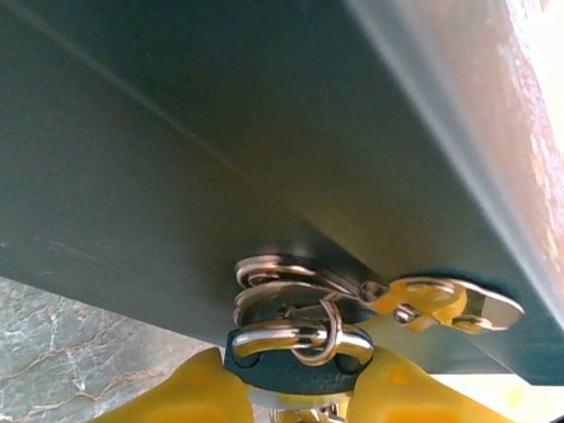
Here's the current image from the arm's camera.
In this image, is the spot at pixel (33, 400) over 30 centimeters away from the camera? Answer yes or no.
no
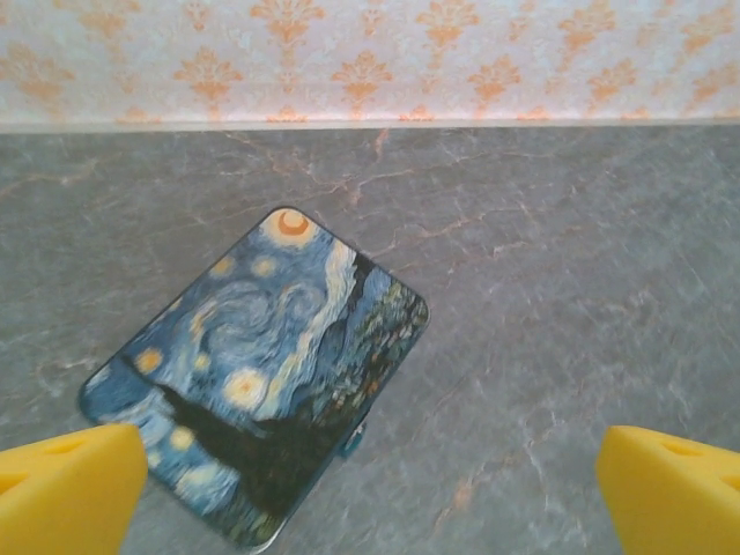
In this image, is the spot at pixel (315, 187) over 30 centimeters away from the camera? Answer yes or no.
yes
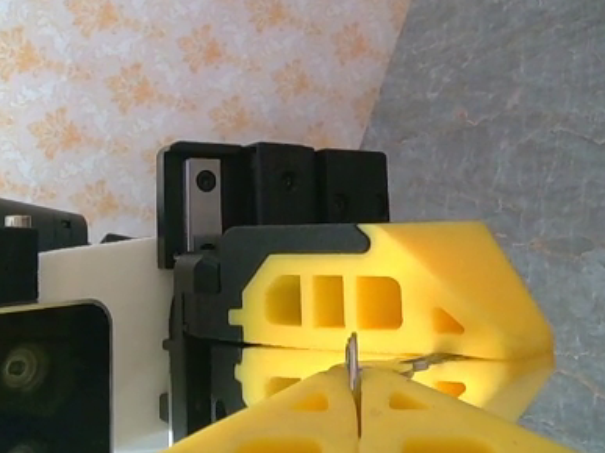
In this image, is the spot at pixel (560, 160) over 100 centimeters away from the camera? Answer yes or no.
no
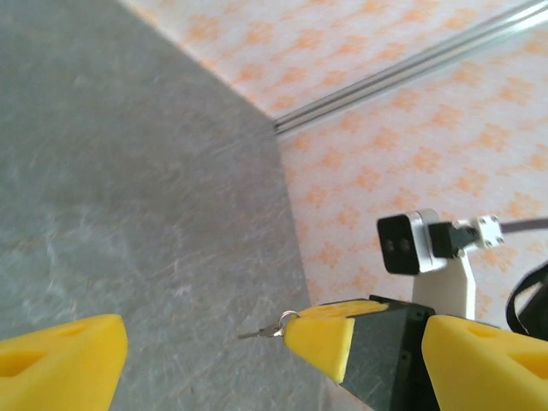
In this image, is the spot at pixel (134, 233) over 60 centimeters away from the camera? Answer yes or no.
no
